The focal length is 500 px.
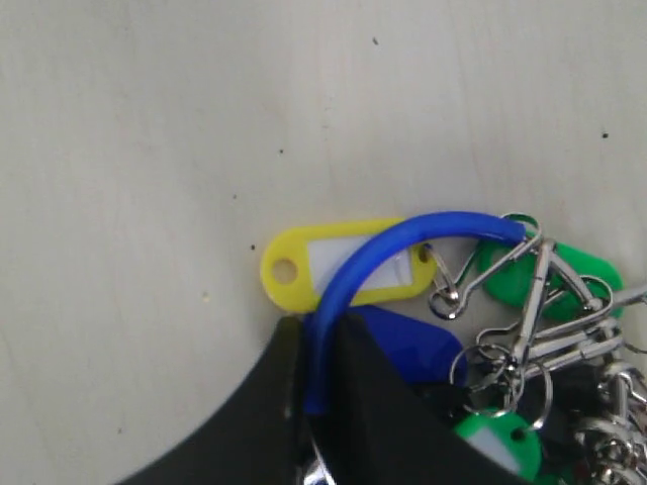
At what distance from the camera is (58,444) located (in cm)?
11.4

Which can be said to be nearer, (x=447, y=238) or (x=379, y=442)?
(x=379, y=442)

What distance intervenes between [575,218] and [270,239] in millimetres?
92

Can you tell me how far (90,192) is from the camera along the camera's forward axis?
0.118 meters

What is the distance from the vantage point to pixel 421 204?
0.138 meters

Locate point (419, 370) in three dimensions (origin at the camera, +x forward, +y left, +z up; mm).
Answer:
(118, -23, -35)

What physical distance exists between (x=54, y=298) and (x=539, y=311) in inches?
4.52

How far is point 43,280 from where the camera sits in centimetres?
11.5

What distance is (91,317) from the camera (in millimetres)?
117

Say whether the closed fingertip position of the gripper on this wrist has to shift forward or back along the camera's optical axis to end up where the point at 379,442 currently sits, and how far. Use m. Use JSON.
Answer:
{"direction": "back", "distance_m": 0.051}

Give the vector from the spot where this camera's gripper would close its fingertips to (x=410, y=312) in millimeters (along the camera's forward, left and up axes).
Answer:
(8, -23, 8)

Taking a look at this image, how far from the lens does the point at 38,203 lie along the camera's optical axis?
116mm

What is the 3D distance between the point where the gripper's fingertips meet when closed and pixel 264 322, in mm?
16

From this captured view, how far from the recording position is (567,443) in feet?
0.393

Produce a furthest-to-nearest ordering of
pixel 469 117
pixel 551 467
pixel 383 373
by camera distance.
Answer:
pixel 469 117 > pixel 551 467 > pixel 383 373

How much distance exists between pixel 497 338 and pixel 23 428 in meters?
0.115

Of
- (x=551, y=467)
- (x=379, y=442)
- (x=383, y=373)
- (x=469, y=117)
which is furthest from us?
(x=469, y=117)

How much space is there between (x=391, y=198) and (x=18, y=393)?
0.101 meters

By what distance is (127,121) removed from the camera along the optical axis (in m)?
0.121

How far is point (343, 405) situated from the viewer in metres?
0.098

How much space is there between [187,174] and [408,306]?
0.214 feet

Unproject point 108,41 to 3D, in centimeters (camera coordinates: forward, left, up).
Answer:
(12.1, 5.1, 4.3)

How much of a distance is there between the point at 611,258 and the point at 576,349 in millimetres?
42

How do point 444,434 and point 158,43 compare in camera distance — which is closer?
point 444,434

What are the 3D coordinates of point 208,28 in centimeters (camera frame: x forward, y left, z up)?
(12.6, 2.9, 4.9)

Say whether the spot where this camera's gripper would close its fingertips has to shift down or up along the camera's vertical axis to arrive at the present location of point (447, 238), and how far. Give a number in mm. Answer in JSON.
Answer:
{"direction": "up", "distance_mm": 27}

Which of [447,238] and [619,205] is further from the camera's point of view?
[619,205]
